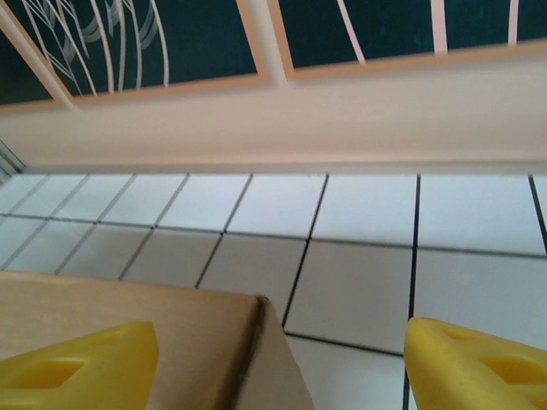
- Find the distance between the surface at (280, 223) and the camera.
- 37.7 centimetres
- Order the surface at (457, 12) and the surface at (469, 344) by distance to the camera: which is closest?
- the surface at (469, 344)
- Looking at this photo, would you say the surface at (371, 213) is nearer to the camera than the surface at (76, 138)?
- yes
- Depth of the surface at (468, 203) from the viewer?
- 32.9 centimetres
